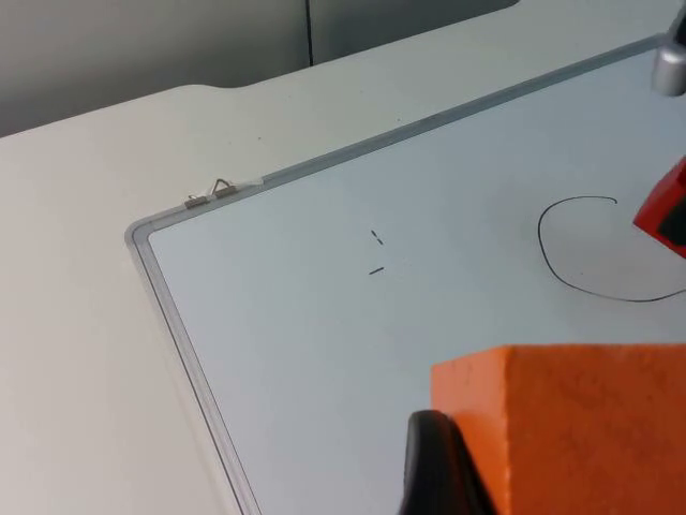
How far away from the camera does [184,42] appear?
70.0 centimetres

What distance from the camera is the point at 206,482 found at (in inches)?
16.54

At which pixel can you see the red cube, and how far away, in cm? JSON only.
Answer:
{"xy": [667, 209], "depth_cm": 44.2}

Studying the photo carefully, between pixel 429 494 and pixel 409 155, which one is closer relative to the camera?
pixel 429 494

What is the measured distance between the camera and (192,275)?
1.712 ft

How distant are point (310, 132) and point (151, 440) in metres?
0.328

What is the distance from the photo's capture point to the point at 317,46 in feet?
2.519

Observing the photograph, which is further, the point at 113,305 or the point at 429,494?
the point at 113,305

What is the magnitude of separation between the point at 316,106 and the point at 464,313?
0.286m

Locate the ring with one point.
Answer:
(557,263)

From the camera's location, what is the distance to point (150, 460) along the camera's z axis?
43.1 centimetres

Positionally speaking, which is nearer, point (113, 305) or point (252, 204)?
point (113, 305)

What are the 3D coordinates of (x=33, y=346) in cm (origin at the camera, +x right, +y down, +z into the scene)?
(-23.0, 5.6, 49.0)

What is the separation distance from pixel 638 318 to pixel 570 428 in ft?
1.419

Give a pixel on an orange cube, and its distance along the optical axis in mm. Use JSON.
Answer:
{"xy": [579, 430], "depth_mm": 92}

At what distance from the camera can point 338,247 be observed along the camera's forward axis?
53.4cm

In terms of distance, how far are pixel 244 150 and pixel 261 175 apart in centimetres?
3.9

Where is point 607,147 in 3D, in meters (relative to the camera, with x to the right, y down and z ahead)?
(0.236, -0.110, 0.599)

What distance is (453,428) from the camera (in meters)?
0.112

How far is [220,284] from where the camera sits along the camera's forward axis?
0.515m
